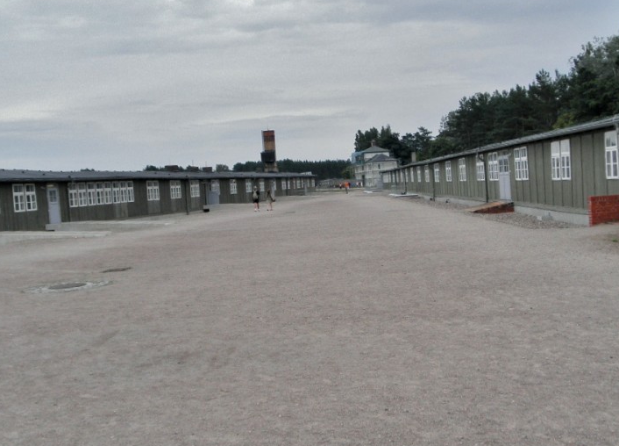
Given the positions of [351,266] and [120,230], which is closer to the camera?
[351,266]

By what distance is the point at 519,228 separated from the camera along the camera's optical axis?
67.3 feet

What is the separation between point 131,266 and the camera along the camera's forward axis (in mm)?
16495

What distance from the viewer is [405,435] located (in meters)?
4.81

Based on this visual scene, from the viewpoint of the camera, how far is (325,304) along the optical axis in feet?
32.6

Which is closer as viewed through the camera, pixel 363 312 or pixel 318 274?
pixel 363 312

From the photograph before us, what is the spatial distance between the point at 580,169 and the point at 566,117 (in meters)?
52.0

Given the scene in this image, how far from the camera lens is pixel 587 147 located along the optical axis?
21166 mm

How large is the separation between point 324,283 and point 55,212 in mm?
28799

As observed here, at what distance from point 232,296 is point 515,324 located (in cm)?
485

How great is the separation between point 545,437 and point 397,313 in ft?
14.4

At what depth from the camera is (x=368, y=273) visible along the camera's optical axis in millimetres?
12743

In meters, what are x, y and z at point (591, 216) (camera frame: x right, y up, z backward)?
(7.47, 0.17, -17.83)

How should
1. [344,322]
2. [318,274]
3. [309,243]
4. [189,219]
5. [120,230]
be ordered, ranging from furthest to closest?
1. [189,219]
2. [120,230]
3. [309,243]
4. [318,274]
5. [344,322]

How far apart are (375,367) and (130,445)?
247cm

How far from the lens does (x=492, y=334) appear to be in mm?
7509

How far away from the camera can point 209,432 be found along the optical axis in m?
5.15

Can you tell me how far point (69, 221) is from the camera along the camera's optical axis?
38.3m

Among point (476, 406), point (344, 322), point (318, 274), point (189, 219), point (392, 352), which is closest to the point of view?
point (476, 406)

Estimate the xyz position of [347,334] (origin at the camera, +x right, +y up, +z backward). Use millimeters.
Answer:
(445, -1283, -7988)

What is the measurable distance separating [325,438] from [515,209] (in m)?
27.0

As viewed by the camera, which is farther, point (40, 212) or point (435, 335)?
point (40, 212)

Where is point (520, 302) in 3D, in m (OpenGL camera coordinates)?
(2.84, -1.07, -9.12)
